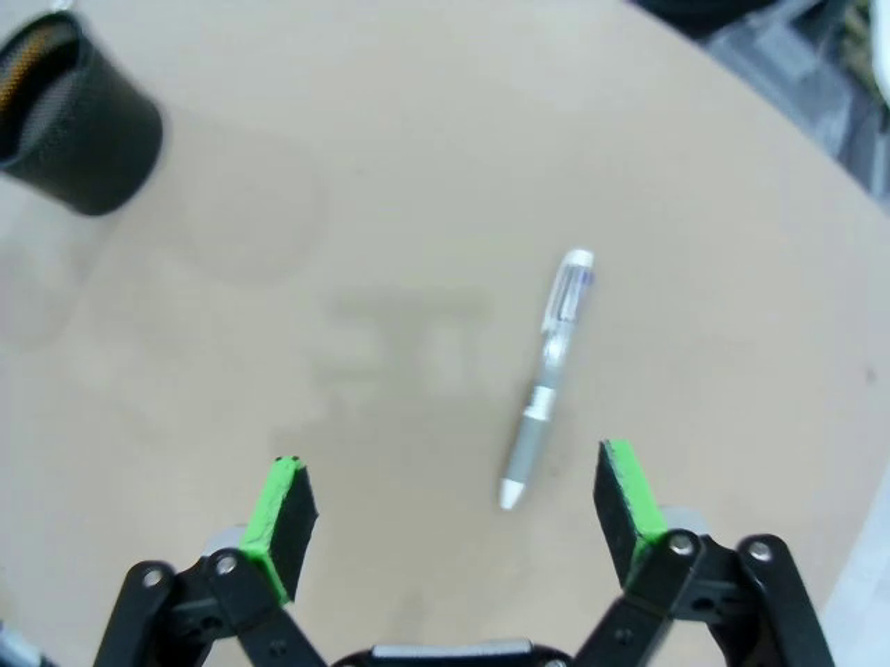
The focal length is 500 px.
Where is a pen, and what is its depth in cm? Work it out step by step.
Location: (576, 270)
Edge pixels: (504, 509), (582, 249)
Size in the image = √((582 − 504)² + (509 − 249)²) = 271 px
Real size ≈ 14.9 cm
Distance = focal length × real size ÷ size in the image = 500 × 14.9 ÷ 271 = 27.5 cm
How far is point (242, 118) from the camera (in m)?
0.247
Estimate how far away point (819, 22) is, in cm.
131.6
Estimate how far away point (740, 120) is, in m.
0.288
